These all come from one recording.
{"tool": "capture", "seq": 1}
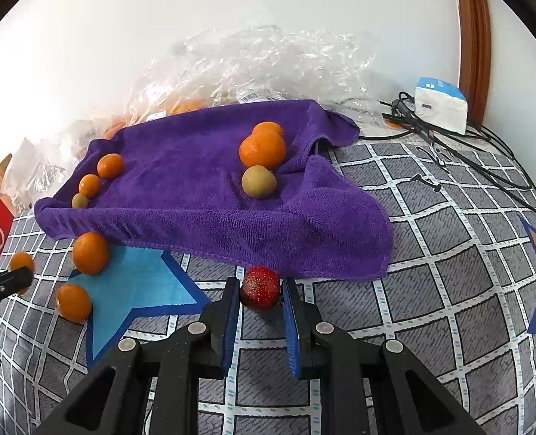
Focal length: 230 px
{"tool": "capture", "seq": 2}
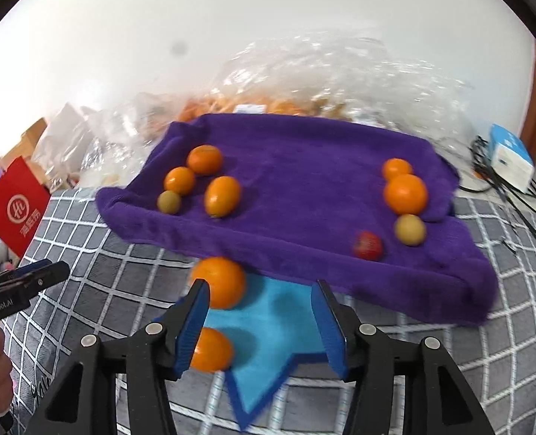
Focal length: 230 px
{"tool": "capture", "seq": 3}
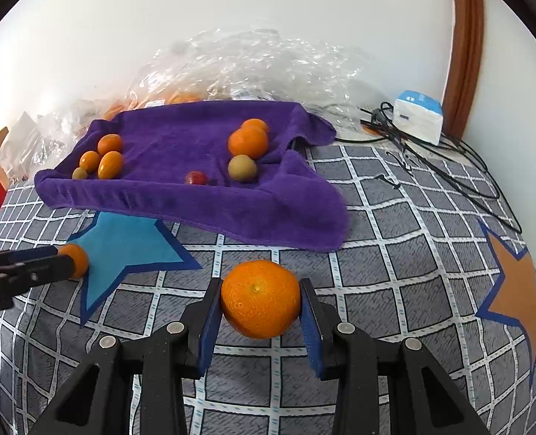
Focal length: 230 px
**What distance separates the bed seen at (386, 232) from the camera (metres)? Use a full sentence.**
The bed seen at (386, 232) sits 0.17 m from the camera.

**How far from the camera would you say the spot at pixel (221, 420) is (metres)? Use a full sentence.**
Measured from the camera, the spot at pixel (221, 420) is 0.09 m away.

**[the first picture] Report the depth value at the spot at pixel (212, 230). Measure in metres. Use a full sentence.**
The spot at pixel (212, 230) lies at roughly 0.14 m from the camera.

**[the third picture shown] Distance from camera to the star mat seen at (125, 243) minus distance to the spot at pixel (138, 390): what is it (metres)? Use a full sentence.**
Measured from the camera, the star mat seen at (125, 243) sits behind the spot at pixel (138, 390) by 0.08 m.

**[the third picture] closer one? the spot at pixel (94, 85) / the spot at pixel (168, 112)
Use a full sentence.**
From the camera's viewpoint, the closer of the spot at pixel (94, 85) and the spot at pixel (168, 112) is the spot at pixel (168, 112).

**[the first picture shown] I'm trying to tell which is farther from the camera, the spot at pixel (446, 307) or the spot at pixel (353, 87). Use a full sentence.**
Of the two, the spot at pixel (446, 307) and the spot at pixel (353, 87), the farther is the spot at pixel (353, 87).

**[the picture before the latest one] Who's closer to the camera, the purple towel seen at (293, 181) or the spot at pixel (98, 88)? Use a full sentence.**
Between the purple towel seen at (293, 181) and the spot at pixel (98, 88), the one closer to the camera is the purple towel seen at (293, 181).

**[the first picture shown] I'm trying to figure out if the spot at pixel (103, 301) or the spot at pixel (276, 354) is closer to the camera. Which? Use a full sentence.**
Of the spot at pixel (103, 301) and the spot at pixel (276, 354), nearest the camera position is the spot at pixel (276, 354).

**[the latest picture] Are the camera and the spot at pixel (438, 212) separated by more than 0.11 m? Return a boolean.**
true

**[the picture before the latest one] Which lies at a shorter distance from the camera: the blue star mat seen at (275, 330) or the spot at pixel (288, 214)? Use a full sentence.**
Weighing the blue star mat seen at (275, 330) against the spot at pixel (288, 214) for camera distance, the nearer is the blue star mat seen at (275, 330).

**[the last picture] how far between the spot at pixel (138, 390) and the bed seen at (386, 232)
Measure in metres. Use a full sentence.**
A string stretched from the spot at pixel (138, 390) to the bed seen at (386, 232) would measure 0.21 m.

